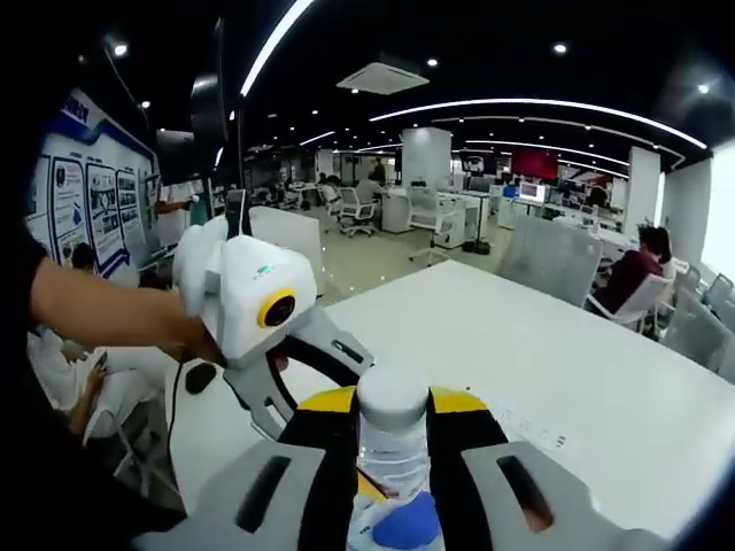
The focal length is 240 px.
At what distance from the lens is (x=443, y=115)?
4621 millimetres

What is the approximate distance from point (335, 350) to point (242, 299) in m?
0.09

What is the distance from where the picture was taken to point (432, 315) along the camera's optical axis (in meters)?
0.72

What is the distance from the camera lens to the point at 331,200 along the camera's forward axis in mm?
4382

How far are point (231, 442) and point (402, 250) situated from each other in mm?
3441

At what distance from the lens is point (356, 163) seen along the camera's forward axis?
5.17m

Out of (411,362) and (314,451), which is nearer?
(314,451)

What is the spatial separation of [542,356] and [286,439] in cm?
65.4

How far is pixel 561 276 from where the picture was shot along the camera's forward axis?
32.47 inches

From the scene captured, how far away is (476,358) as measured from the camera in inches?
21.29

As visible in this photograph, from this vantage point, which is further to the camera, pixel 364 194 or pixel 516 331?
pixel 364 194

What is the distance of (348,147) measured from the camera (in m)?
5.33

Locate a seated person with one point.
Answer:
[632,276]

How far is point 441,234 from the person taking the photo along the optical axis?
125.14 inches

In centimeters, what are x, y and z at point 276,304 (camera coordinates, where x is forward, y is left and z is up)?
(12.0, 5.9, -1.3)

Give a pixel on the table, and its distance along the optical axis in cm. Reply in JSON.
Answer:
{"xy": [551, 356], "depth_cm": 51.4}

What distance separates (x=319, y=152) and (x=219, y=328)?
6.04 metres

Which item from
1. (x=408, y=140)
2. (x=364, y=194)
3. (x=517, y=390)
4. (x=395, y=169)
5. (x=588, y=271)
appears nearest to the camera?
(x=517, y=390)

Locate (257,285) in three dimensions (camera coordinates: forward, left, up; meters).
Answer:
(0.109, 0.064, -0.003)
